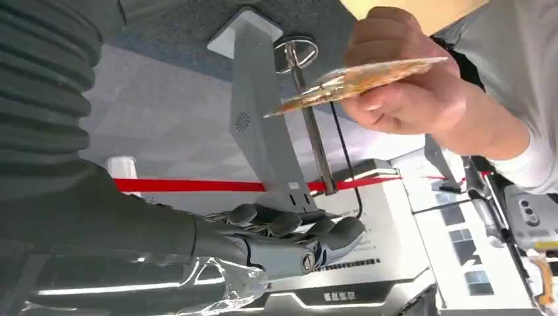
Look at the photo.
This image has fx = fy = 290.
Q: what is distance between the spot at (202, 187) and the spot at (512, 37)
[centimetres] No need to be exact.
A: 97 centimetres.
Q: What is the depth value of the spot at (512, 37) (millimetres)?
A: 704 millimetres.
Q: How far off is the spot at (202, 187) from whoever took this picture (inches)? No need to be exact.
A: 38 inches.
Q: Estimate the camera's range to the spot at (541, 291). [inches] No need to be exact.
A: 56 inches.
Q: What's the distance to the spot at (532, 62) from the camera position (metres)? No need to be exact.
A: 0.66 metres.
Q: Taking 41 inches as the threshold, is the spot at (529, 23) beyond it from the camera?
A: No.
